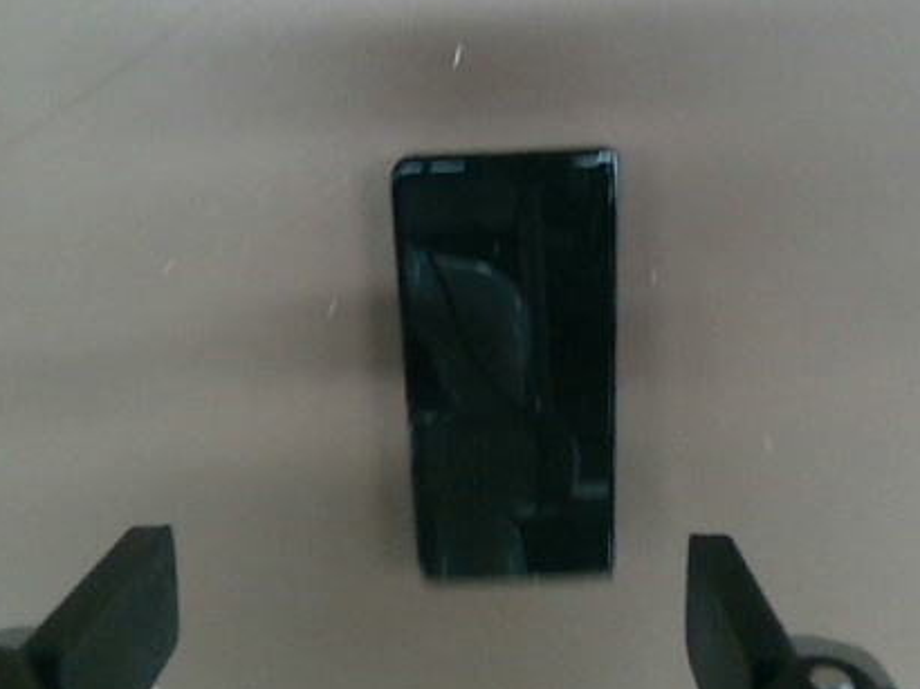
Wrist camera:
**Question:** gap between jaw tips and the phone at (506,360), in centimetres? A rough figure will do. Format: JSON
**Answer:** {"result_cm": 12}

